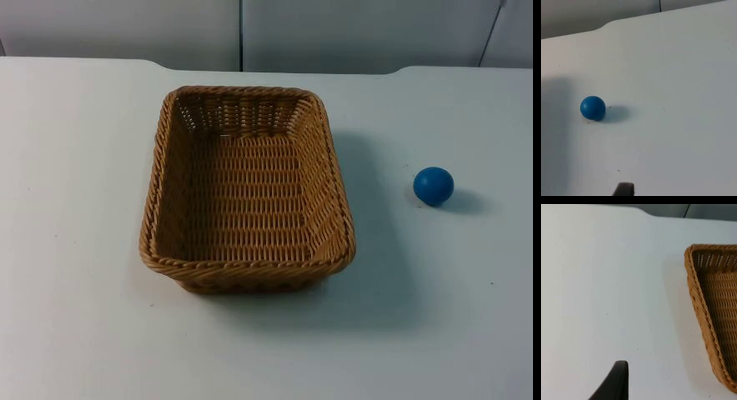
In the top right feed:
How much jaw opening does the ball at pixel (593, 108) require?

approx. 4.3 cm

